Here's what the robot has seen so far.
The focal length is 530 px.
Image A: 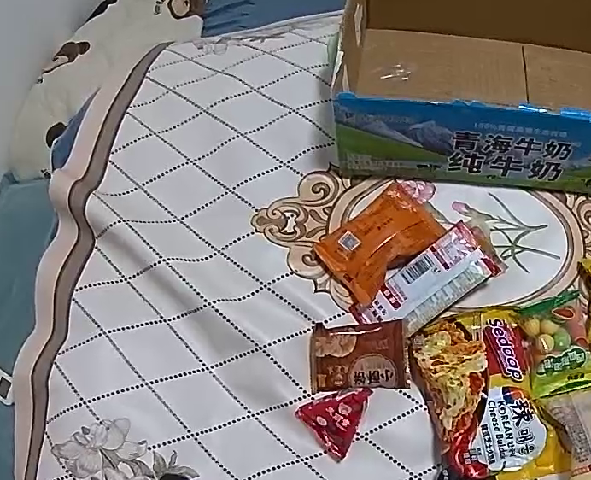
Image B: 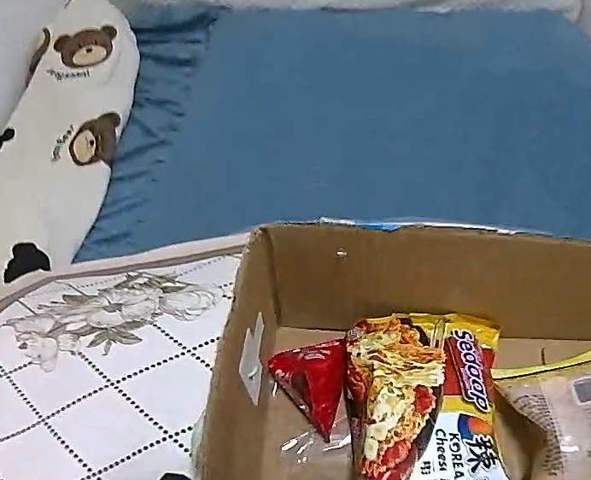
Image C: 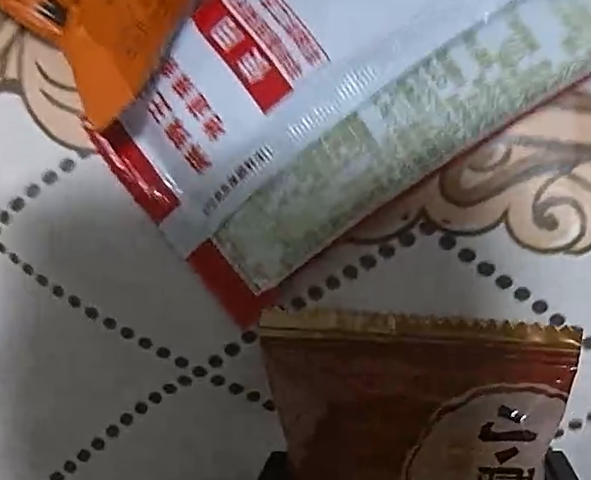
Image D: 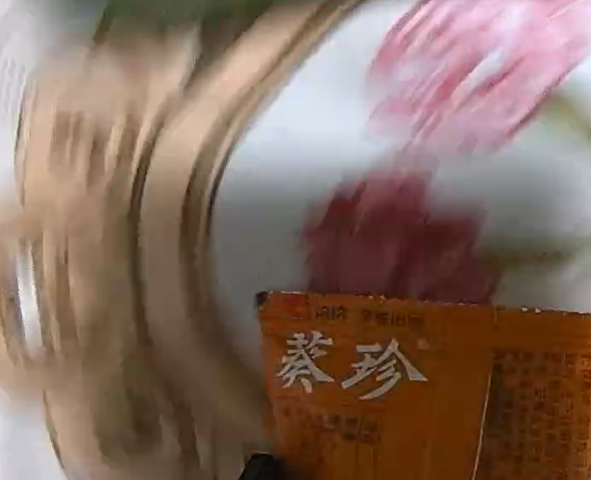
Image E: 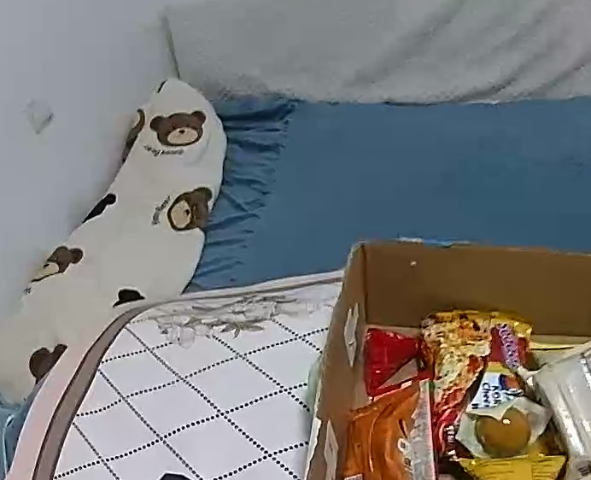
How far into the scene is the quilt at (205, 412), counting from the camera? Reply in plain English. From the viewpoint of this photo, the quilt at (205, 412) is 44.4 cm away.
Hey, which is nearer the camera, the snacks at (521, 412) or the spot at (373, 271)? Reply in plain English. Of the two, the snacks at (521, 412) and the spot at (373, 271), the one nearest the camera is the snacks at (521, 412).
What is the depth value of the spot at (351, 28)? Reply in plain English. Seen from the camera, the spot at (351, 28) lies at a depth of 155.2 cm.
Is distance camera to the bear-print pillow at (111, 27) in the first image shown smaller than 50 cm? No.
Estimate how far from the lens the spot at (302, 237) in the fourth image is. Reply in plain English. The spot at (302, 237) in the fourth image lies at roughly 10.2 cm from the camera.
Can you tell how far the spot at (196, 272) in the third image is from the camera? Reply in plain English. Along the camera's viewing axis, the spot at (196, 272) in the third image is 11.6 cm out.
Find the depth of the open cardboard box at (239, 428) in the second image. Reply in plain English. The distance from the camera to the open cardboard box at (239, 428) in the second image is 27.5 cm.
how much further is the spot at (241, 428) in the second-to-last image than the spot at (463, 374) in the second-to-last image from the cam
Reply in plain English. The spot at (241, 428) in the second-to-last image is farther from the camera than the spot at (463, 374) in the second-to-last image by 3.1 cm.
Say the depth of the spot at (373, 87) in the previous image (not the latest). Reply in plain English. The distance from the camera to the spot at (373, 87) in the previous image (not the latest) is 9.7 cm.
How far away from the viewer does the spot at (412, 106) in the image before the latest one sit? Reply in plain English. The camera is separated from the spot at (412, 106) in the image before the latest one by 9.5 cm.
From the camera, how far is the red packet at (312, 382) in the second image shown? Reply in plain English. Relative to the camera, the red packet at (312, 382) in the second image shown sits at a depth of 31.5 cm.
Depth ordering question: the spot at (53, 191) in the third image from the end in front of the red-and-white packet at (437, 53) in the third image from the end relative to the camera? No.
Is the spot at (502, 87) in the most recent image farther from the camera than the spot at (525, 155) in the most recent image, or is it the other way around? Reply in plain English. Of the spot at (502, 87) in the most recent image and the spot at (525, 155) in the most recent image, the one farther from the camera is the spot at (502, 87) in the most recent image.
